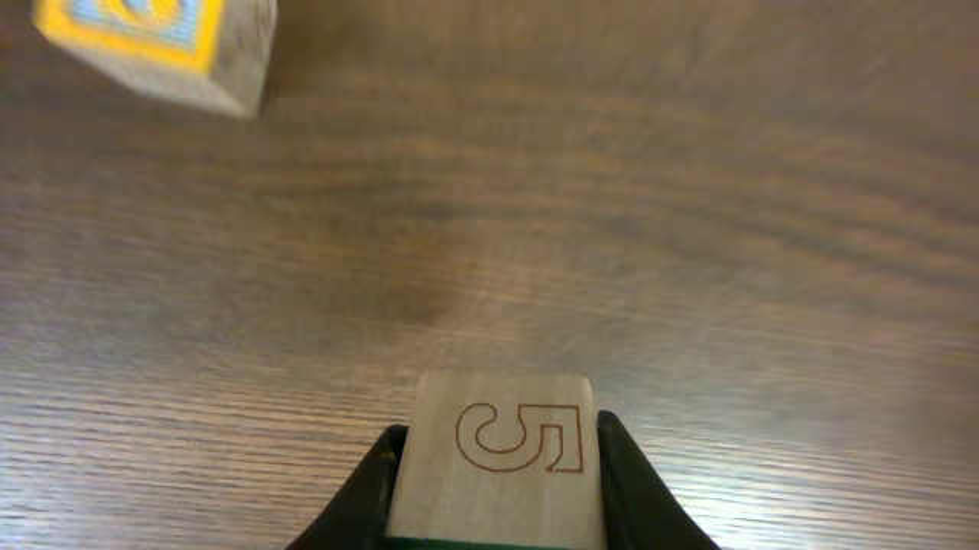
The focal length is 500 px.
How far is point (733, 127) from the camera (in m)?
0.153
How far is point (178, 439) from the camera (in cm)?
12.9
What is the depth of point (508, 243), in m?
0.142
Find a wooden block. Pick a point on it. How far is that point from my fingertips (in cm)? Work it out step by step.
Where the fingertips would meet: pixel (485, 451), depth ≈ 9.5 cm
Wooden block: pixel (497, 486), depth ≈ 7.2 cm
Forward = object depth − fingertip depth = 7.2 − 9.5 = -2.3 cm
Right of the fingertips ≈ 0.2 cm
Down from the fingertips ≈ -0.3 cm
Straight-line distance = √(forward² + right² + down²) = √((-2.3)² + 0.2² + (-0.3)²) = 2.3 cm
